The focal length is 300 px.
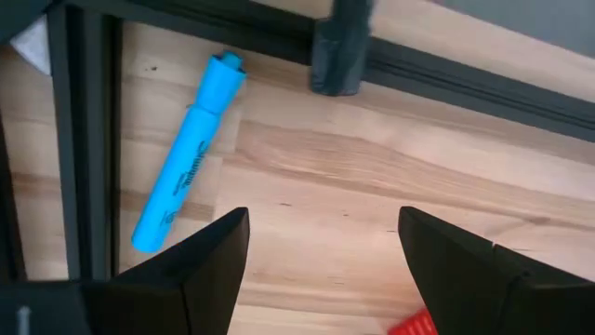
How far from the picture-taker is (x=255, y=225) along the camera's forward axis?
195 mm

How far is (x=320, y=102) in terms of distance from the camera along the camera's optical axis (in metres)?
0.164

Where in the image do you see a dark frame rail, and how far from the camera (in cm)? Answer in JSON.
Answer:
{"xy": [84, 140], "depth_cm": 14.5}

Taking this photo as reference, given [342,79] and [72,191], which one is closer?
[342,79]

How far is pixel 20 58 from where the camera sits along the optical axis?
5.44 inches

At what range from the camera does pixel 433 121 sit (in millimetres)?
176

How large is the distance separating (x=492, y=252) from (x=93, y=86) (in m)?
0.160

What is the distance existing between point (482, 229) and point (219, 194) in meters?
0.187

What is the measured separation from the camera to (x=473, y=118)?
0.178 metres

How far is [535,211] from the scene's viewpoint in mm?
217

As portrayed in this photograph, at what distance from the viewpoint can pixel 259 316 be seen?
0.768 feet

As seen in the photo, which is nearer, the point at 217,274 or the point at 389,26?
the point at 217,274

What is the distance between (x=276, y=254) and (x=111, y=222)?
0.339 feet

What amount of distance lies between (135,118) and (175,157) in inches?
1.24

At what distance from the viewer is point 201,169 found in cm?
17.4

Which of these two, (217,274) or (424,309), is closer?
(217,274)

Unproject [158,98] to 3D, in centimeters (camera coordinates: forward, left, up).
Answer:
(15.4, 7.3, 3.7)

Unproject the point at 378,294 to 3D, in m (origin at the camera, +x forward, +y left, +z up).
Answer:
(0.237, -0.062, -0.098)
